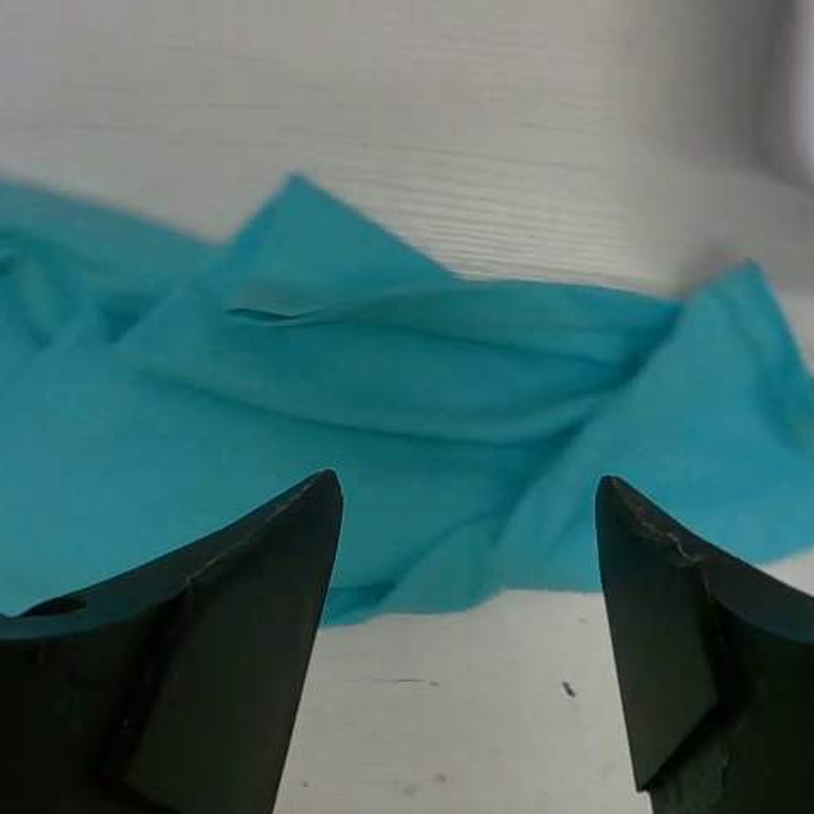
### quick check: the teal cloth at 151,377 left or right of the tool tip
1. left
2. right
1.

### Does the TCP fall short of the teal cloth at 151,377 after 22 centimeters along its heading?
1. Yes
2. No
2.

